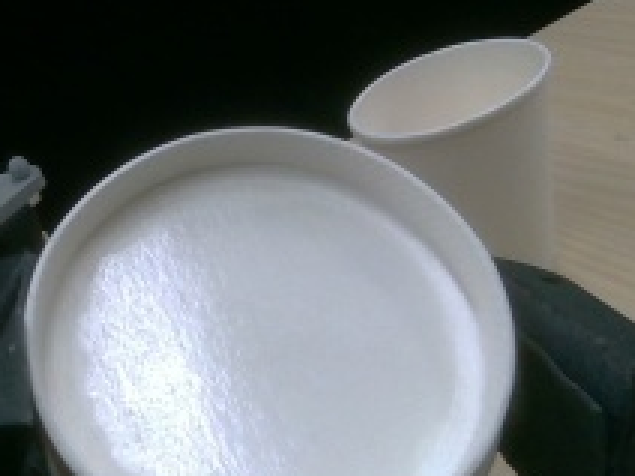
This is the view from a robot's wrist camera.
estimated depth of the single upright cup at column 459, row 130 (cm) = 27.4
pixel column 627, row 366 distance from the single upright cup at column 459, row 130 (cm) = 20.8
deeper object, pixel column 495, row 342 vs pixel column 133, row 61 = pixel column 133, row 61
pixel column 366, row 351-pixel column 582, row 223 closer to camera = pixel column 366, row 351
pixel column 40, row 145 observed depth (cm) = 68.5
